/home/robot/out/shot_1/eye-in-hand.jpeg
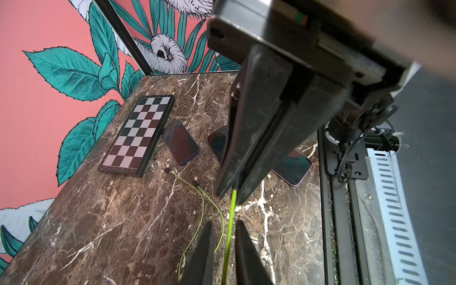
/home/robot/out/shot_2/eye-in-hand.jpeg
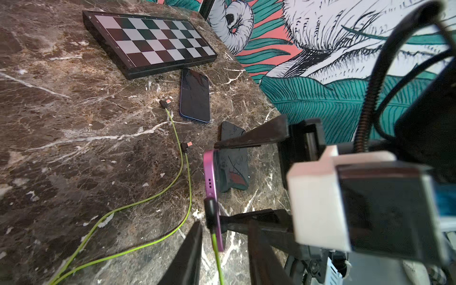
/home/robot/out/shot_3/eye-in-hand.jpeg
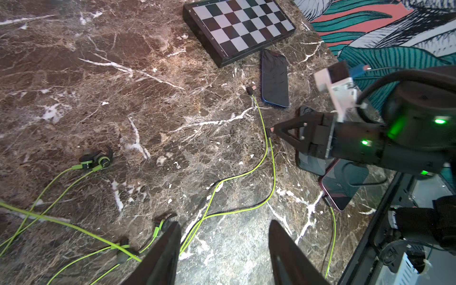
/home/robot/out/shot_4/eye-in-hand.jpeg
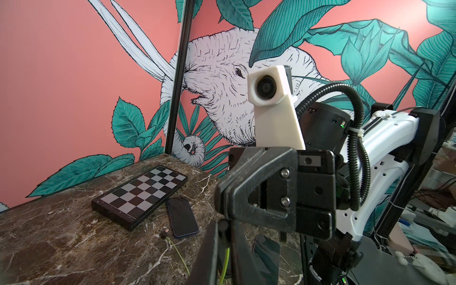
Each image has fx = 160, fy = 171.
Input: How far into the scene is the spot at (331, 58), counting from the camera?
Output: roughly 57.9 cm
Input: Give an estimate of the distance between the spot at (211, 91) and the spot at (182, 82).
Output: roughly 18.5 cm
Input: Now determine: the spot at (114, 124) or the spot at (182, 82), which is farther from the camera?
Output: the spot at (182, 82)
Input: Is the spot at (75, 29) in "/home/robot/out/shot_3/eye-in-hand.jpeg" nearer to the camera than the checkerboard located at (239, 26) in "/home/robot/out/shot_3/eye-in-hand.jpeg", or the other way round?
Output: the spot at (75, 29) in "/home/robot/out/shot_3/eye-in-hand.jpeg"
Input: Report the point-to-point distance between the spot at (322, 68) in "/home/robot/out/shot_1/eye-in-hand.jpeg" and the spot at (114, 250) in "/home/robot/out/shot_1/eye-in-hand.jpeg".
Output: roughly 48.9 cm
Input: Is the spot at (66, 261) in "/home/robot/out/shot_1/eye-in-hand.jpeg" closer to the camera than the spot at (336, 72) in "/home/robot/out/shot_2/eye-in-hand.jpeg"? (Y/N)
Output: Y
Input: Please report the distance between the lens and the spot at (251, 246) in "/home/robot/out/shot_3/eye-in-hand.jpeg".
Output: roughly 25.4 cm
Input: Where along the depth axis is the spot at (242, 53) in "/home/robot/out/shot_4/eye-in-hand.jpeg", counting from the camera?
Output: roughly 70.3 cm
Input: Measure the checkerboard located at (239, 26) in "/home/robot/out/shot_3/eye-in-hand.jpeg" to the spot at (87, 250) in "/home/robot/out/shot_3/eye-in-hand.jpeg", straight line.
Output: roughly 45.5 cm
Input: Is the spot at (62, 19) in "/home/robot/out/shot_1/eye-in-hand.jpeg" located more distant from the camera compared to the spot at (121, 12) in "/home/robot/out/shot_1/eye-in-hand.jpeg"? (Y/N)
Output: N
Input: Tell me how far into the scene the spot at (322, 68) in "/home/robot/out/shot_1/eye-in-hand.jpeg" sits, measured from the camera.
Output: roughly 6.9 cm
